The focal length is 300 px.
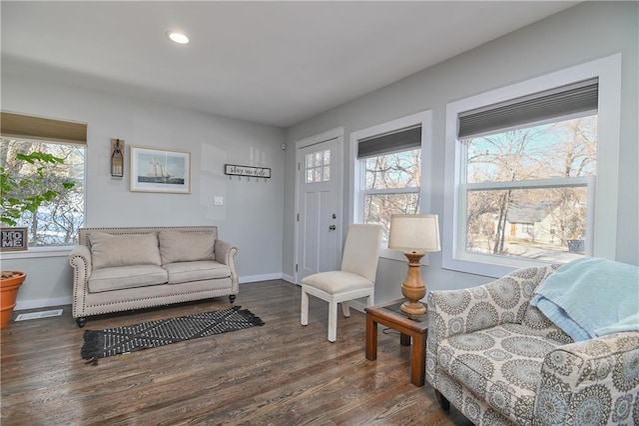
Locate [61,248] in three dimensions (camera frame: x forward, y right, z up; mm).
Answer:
(3326, -2863, -393)

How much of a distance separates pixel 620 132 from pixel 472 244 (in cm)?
116

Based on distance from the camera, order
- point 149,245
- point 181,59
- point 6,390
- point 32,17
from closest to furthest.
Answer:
point 6,390, point 32,17, point 181,59, point 149,245

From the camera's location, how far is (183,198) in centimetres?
403

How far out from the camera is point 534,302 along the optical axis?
1.75 m

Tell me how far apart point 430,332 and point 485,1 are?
6.75ft

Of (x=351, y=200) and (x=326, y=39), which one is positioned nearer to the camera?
(x=326, y=39)

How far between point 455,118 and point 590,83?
86cm

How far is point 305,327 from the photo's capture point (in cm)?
283

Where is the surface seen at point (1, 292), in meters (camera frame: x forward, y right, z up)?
(2.60, -2.76, -0.69)

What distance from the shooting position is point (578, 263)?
1.66 metres

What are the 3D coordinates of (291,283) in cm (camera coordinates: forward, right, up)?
(459, -44, -108)

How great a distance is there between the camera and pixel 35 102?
319 centimetres

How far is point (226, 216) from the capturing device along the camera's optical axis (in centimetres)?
438

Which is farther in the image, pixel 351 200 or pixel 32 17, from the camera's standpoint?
pixel 351 200

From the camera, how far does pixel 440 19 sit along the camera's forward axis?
2070 millimetres

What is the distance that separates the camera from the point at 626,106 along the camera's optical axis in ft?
5.57

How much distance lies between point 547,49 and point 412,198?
150 centimetres

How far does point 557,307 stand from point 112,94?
463 cm

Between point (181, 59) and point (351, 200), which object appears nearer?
point (181, 59)

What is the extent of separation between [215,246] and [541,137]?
11.7 feet

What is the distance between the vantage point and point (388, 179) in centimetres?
326

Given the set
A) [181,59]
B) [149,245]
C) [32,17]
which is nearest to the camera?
[32,17]
